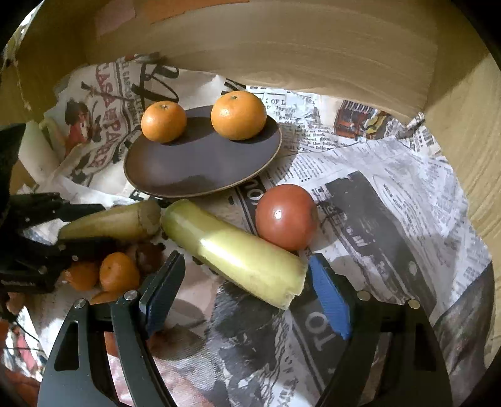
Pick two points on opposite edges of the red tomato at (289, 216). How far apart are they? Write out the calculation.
True size ≈ 4.5 cm
Endpoints: (257, 203), (316, 228)
Size in pixels = √((316 - 257)² + (228 - 203)²) = 64 px
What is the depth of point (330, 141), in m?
0.240
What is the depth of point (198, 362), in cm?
9.1
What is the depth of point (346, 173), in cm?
19.0
